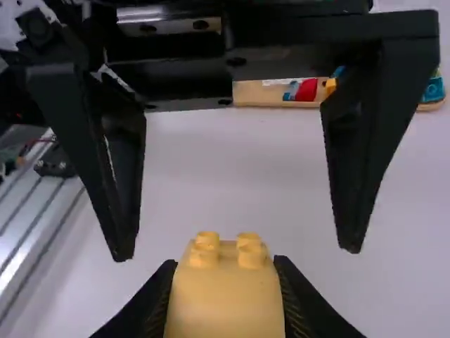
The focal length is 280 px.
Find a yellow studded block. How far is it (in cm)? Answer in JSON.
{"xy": [226, 293], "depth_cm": 7.4}
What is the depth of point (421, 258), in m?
0.29
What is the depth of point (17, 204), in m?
0.39
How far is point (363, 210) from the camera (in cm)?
10.3
